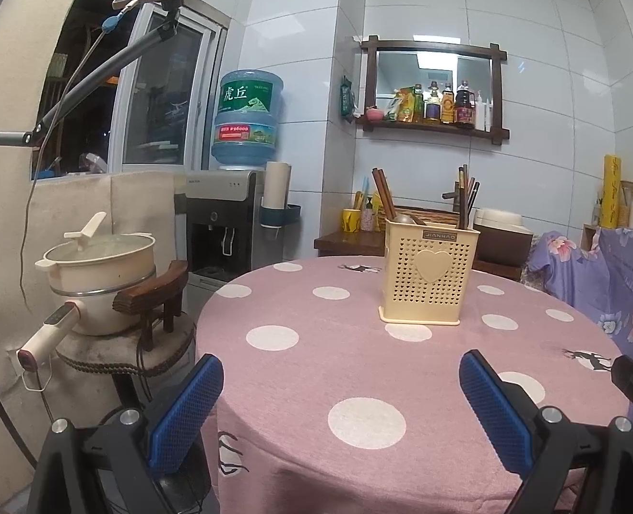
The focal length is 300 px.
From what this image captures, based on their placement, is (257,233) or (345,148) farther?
(345,148)

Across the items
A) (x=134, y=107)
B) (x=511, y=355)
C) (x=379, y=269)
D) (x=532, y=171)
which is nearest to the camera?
(x=511, y=355)

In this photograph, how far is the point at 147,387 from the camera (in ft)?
1.586

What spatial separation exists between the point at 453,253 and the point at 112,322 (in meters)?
0.636

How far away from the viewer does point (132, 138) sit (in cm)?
86.9

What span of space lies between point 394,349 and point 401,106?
1.277m

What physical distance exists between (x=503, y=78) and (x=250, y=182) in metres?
1.347

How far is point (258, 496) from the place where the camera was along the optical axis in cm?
20.5

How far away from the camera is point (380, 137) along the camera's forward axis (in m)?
1.411

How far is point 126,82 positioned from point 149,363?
91.5cm

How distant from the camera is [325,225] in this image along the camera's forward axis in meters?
1.239

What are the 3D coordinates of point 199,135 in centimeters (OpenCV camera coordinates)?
(-52.4, -53.8, 115.0)

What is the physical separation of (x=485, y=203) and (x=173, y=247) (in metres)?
1.439

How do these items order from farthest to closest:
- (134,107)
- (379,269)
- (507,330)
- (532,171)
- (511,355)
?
(532,171) → (134,107) → (379,269) → (507,330) → (511,355)

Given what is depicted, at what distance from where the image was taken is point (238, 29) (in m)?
1.113

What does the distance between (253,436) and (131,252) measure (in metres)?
0.461

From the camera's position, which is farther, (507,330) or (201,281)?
(201,281)

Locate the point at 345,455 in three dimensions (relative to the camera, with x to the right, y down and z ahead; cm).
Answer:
(2.0, 15.5, 19.2)

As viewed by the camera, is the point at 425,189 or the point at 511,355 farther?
the point at 425,189

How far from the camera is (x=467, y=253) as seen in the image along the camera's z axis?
0.398 meters

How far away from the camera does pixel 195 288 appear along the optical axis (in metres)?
1.138

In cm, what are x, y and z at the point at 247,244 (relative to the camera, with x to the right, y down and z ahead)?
(-24.4, -4.5, 102.5)

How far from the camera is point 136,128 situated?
881 mm
